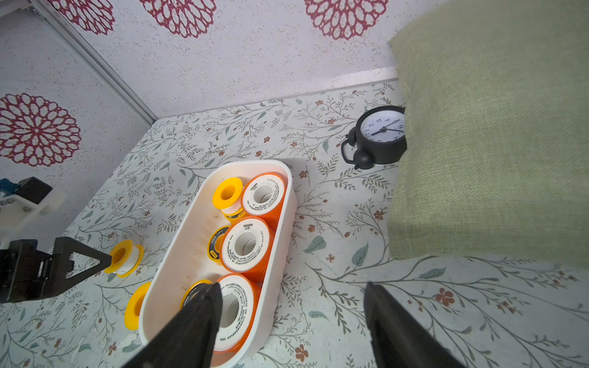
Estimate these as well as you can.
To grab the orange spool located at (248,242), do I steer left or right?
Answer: The answer is left.
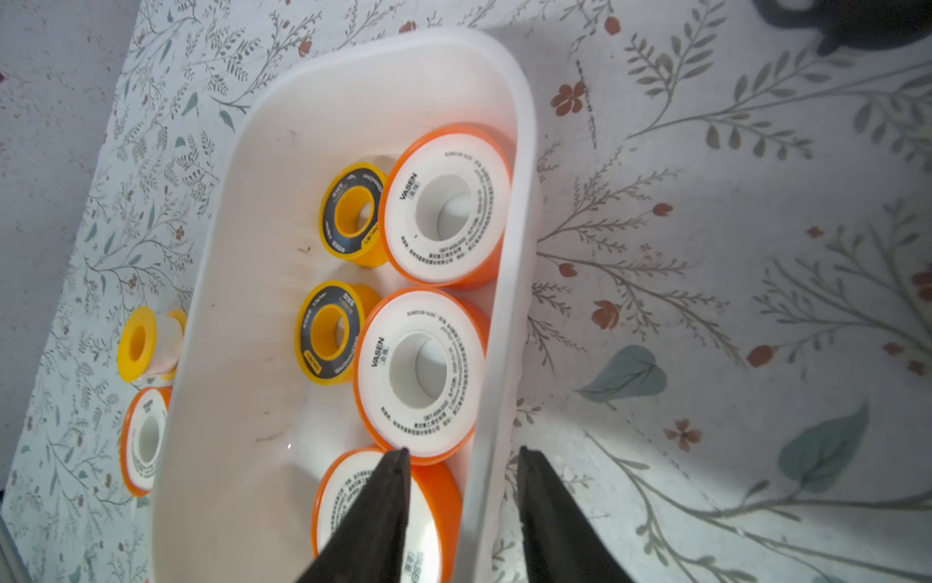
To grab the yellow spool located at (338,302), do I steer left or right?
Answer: The answer is left.
